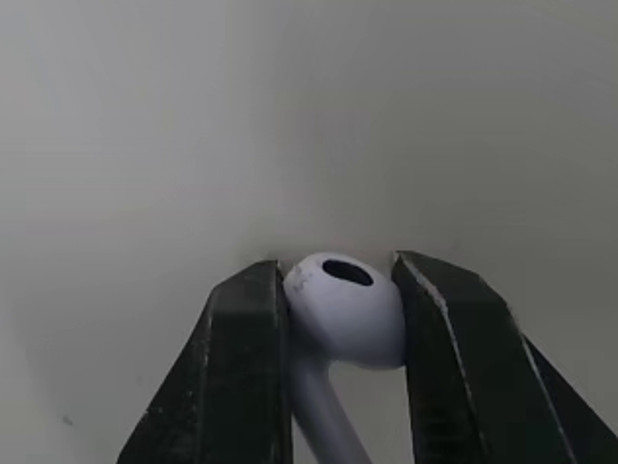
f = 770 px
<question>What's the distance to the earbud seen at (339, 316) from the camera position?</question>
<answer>roughly 8.9 cm</answer>
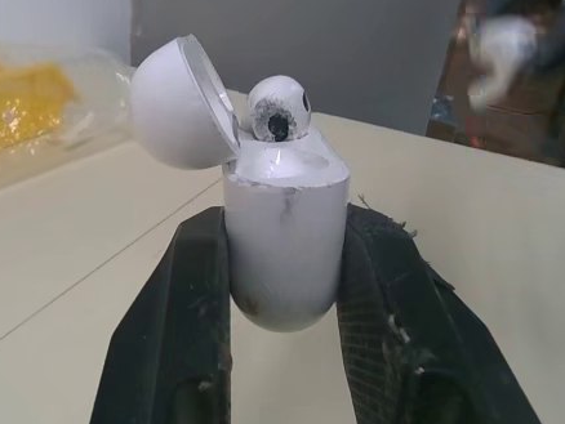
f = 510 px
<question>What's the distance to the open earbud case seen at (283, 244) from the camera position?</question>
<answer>roughly 7.7 cm</answer>
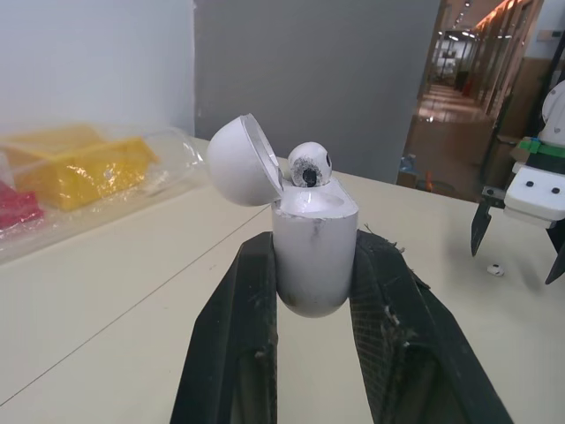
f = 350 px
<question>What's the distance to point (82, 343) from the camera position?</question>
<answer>roughly 26.5 cm</answer>
